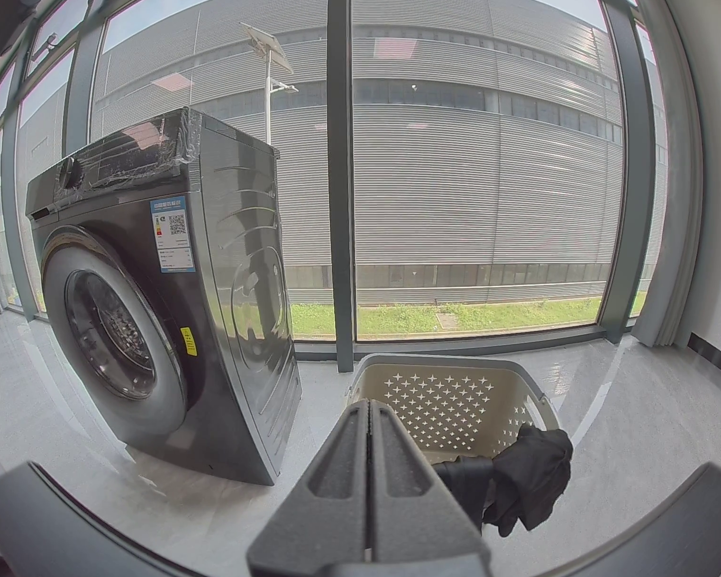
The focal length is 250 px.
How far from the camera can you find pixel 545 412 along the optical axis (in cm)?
36.2

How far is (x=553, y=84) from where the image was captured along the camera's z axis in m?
0.68

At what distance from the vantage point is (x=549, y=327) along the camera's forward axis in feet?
3.67

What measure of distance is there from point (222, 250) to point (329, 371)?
77.0cm

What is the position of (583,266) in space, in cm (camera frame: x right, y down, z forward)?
(114.9, -9.5, 99.6)

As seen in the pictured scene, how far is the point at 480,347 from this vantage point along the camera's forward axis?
106.0cm

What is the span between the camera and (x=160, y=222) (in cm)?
28.7

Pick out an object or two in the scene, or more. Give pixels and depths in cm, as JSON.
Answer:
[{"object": "black clothes", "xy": [524, 477], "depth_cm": 24.8}, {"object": "basket", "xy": [447, 392], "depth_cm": 54.6}]

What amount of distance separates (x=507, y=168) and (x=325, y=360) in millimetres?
1130

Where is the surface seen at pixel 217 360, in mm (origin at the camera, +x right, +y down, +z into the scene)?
(-237, 122, 369)

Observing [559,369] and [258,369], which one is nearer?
[258,369]

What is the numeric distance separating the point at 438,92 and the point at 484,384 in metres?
0.98

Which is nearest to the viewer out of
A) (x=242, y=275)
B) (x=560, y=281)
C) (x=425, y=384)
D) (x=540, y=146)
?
(x=242, y=275)

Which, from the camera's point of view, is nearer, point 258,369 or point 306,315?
point 258,369

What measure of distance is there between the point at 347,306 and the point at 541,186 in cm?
97.3

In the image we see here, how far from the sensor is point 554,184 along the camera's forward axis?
0.86 m

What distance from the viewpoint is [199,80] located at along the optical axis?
707 millimetres

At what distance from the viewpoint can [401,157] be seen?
0.84 metres
